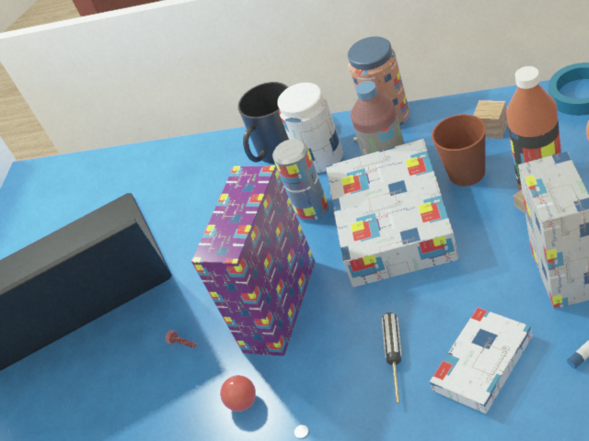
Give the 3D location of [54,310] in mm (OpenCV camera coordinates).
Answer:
(-345, 129, 1283)

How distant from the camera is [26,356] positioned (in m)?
1.361

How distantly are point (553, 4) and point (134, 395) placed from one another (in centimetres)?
96.2

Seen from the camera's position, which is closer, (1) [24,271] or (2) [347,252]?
(2) [347,252]

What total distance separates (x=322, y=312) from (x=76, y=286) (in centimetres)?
34.9

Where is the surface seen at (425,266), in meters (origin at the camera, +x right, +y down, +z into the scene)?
(0.185, 0.066, 1.259)

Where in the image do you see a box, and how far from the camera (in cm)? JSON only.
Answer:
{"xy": [558, 226], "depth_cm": 104.5}

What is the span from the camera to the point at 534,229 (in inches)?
44.47

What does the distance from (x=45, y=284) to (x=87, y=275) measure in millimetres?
63

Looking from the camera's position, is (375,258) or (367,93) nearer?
(375,258)

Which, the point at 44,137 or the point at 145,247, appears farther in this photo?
the point at 44,137

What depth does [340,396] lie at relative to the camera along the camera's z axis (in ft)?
3.791

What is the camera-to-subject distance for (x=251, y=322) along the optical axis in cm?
118.0

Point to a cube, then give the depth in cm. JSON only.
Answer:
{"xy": [492, 118], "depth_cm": 137.2}

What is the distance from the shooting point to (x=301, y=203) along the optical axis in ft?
4.453

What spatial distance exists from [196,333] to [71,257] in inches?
8.90

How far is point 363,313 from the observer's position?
1237 mm

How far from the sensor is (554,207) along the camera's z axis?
1048 mm

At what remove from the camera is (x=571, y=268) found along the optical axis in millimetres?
1101
